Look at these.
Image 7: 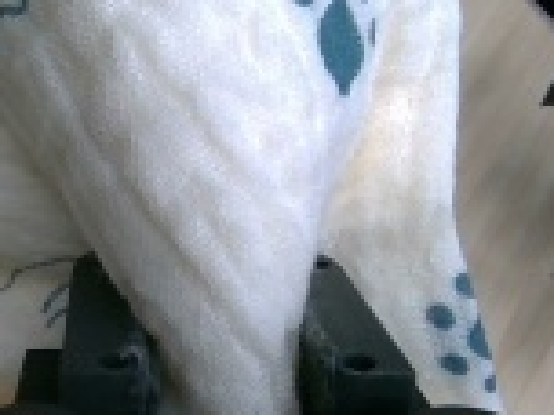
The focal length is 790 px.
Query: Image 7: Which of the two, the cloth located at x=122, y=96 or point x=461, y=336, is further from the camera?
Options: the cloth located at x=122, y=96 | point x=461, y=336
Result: point x=461, y=336
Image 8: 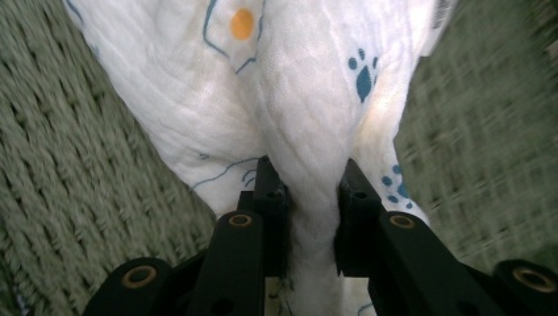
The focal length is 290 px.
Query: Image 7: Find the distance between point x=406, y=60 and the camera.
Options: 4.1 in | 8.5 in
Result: 4.1 in
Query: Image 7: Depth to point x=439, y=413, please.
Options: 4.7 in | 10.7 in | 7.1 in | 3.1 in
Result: 3.1 in
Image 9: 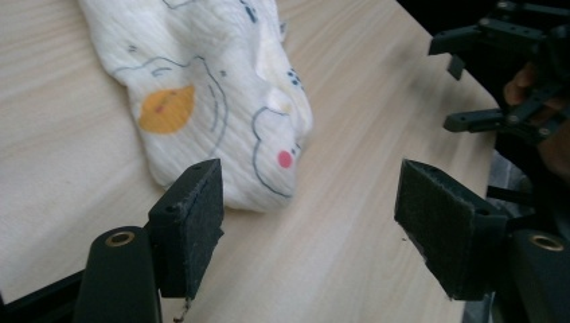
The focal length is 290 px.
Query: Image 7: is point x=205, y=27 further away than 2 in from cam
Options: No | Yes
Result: Yes
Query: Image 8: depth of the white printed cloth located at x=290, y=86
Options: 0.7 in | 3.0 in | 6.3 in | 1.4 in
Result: 3.0 in
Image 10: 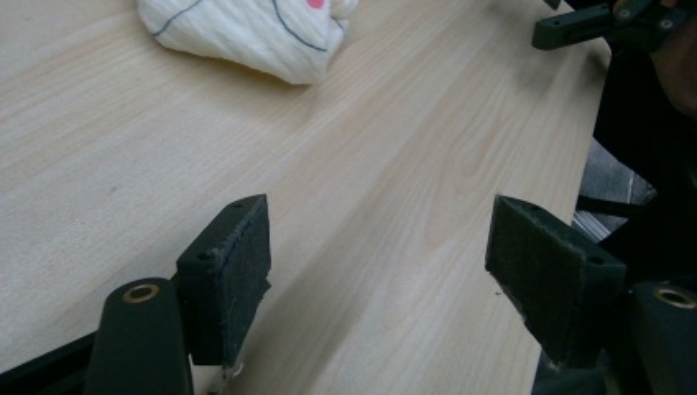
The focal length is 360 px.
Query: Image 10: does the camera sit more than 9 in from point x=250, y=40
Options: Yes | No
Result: No
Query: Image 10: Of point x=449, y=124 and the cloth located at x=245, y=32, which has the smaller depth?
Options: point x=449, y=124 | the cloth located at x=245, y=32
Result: the cloth located at x=245, y=32
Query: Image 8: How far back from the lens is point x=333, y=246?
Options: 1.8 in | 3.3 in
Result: 3.3 in
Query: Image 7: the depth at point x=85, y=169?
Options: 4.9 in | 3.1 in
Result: 3.1 in
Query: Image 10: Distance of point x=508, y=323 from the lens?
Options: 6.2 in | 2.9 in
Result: 6.2 in
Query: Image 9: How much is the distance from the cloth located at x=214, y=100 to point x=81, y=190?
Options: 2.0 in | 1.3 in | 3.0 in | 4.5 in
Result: 3.0 in
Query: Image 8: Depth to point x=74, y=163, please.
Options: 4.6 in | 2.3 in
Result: 4.6 in
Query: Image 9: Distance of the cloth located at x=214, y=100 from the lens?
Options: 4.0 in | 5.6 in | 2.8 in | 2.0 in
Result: 5.6 in
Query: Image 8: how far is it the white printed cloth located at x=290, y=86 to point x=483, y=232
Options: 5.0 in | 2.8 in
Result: 5.0 in
